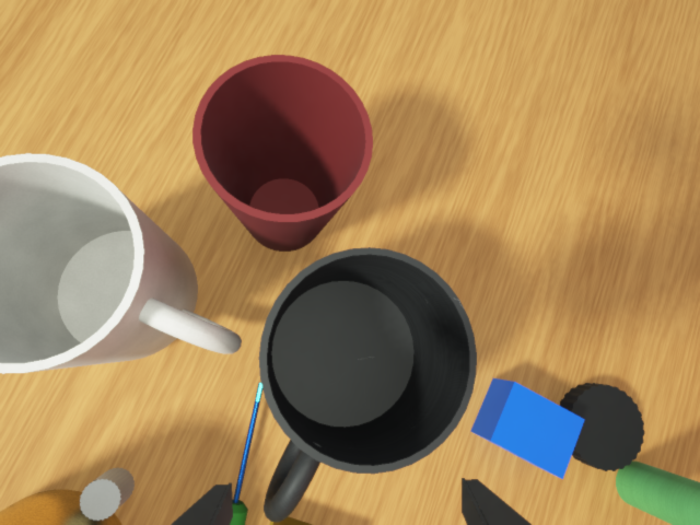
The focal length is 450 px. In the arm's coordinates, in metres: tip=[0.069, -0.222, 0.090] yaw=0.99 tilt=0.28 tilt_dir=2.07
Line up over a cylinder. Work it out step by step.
Cylinder: pixel (660, 493)
Where the gripper would land: (311, 410)
Gap right in the image ~ 0.187 m
Gap up in the image ~ -0.046 m
Image right, in the arm's axes = (cos(yaw), sin(yaw)) = (cos(0.99), sin(0.99)) = (0.549, 0.836)
Image up, in the arm's axes = (-sin(yaw), cos(yaw)) = (-0.836, 0.549)
Move = gap right * image right + gap up * image up = 0.187 * (0.549, 0.836) + (-0.046) * (-0.836, 0.549) = (0.141, 0.131) m
New position = tip + move = (0.069, -0.222) + (0.141, 0.131) = (0.210, -0.091) m
Distance to move = sqrt(0.141**2 + 0.131**2) = 0.192 m
Lined up already (within 0.02 m)? 0.192 >= 0.02, so no
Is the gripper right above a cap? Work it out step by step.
Cap: pixel (106, 493)
Where the gripper would land: (311, 410)
Gap right in the image ~ -0.100 m
Gap up in the image ~ -0.032 m
Image right, in the arm's axes = (cos(yaw), sin(yaw)) = (cos(0.99), sin(0.99)) = (0.549, 0.836)
Image up, in the arm's axes = (-sin(yaw), cos(yaw)) = (-0.836, 0.549)
Move = gap right * image right + gap up * image up = -0.100 * (0.549, 0.836) + (-0.032) * (-0.836, 0.549) = (-0.028, -0.101) m
New position = tip + move = (0.069, -0.222) + (-0.028, -0.101) = (0.041, -0.323) m
Distance to move = sqrt((-0.028)**2 + (-0.101)**2) = 0.105 m
Lined up (within 0.02 m)? 0.105 >= 0.02, so no
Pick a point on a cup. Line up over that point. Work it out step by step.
Cup: pixel (282, 146)
Where the gripper would land: (311, 410)
Gap right in the image ~ -0.017 m
Gap up in the image ~ 0.141 m
Image right, in the arm's axes = (cos(yaw), sin(yaw)) = (cos(0.99), sin(0.99)) = (0.549, 0.836)
Image up, in the arm's axes = (-sin(yaw), cos(yaw)) = (-0.836, 0.549)
Move = gap right * image right + gap up * image up = -0.017 * (0.549, 0.836) + 0.141 * (-0.836, 0.549) = (-0.127, 0.063) m
New position = tip + move = (0.069, -0.222) + (-0.127, 0.063) = (-0.058, -0.159) m
Distance to move = sqrt((-0.127)**2 + 0.063**2) = 0.142 m
Lined up already (within 0.02 m)? 0.142 >= 0.02, so no
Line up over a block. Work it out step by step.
Block: pixel (528, 426)
Where the gripper would land: (311, 410)
Gap right in the image ~ 0.119 m
Gap up in the image ~ -0.009 m
Image right, in the arm's axes = (cos(yaw), sin(yaw)) = (cos(0.99), sin(0.99)) = (0.549, 0.836)
Image up, in the arm's axes = (-sin(yaw), cos(yaw)) = (-0.836, 0.549)
Move = gap right * image right + gap up * image up = 0.119 * (0.549, 0.836) + (-0.009) * (-0.836, 0.549) = (0.073, 0.095) m
New position = tip + move = (0.069, -0.222) + (0.073, 0.095) = (0.142, -0.127) m
Distance to move = sqrt(0.073**2 + 0.095**2) = 0.120 m
Lined up already (within 0.02 m)? 0.120 >= 0.02, so no
